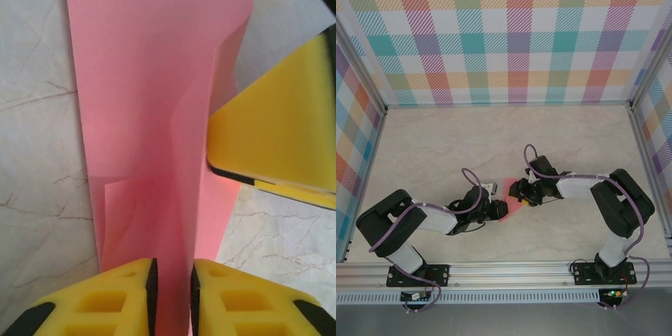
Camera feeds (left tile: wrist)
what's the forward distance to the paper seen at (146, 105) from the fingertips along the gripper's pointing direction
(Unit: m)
Along the tool axis, the paper seen at (146, 105) sits beyond the tool tip by 0.040 metres.

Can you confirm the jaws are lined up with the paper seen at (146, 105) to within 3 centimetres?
no

